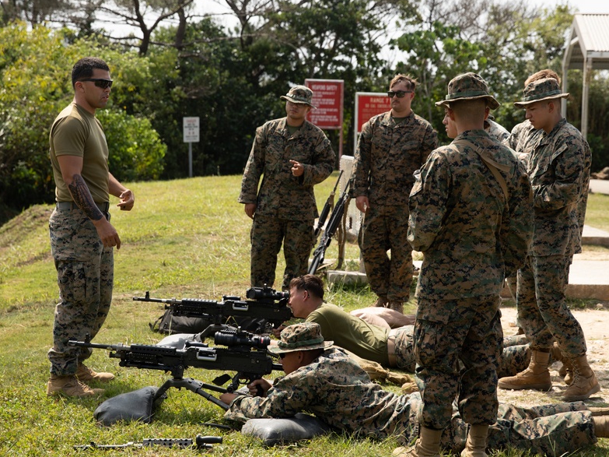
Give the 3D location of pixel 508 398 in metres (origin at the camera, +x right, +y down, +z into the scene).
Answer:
(1.51, 1.26, 5.53)

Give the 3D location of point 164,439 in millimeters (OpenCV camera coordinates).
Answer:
(-797, 1201, 4290)

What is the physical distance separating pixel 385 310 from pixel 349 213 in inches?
191

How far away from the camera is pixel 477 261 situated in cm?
396

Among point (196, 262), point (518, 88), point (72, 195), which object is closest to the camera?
point (72, 195)

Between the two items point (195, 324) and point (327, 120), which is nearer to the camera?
point (195, 324)

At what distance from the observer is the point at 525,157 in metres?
5.50

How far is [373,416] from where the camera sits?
14.8ft

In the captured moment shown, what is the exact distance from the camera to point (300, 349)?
4.53 m

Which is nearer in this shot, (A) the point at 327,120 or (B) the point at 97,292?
(B) the point at 97,292

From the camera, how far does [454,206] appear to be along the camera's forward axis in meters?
3.97

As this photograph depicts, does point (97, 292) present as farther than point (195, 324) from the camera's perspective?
No

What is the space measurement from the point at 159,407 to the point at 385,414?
152 cm

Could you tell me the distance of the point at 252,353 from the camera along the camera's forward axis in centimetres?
481

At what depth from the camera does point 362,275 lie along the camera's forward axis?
915 cm

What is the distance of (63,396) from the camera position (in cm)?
525

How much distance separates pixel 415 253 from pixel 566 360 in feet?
16.1

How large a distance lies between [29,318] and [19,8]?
31126 mm

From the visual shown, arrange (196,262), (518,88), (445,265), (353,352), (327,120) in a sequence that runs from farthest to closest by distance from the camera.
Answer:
(518,88) → (327,120) → (196,262) → (353,352) → (445,265)

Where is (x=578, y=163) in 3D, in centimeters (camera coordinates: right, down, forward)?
(189, -44, 515)

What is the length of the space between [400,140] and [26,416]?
423 cm

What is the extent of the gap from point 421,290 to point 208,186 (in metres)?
14.8

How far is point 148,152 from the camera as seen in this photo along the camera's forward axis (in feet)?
76.3
